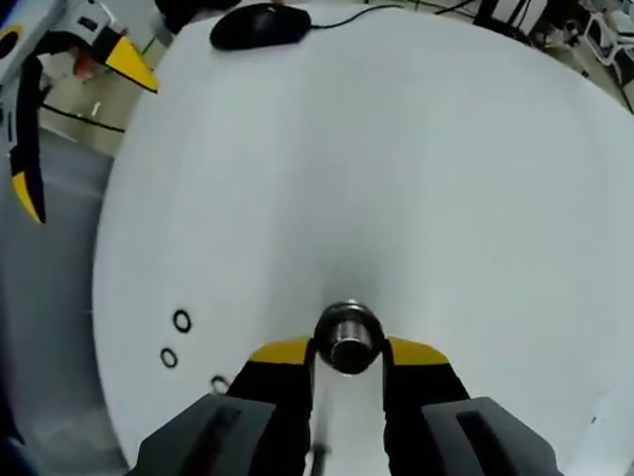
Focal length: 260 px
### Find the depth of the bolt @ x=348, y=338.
Estimated at 0.101 meters.

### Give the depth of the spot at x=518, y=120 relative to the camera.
The spot at x=518, y=120 sits about 0.164 meters away.

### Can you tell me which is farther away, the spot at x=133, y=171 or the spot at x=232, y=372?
It would be the spot at x=133, y=171.

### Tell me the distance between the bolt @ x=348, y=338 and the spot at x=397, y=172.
0.120 meters or so.

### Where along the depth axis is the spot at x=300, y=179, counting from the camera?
About 0.178 meters.

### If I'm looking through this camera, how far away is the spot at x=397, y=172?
Somewhere near 0.170 meters.

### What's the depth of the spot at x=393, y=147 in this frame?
I'd estimate 0.173 meters.

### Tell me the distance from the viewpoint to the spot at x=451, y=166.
Estimated at 0.166 meters.

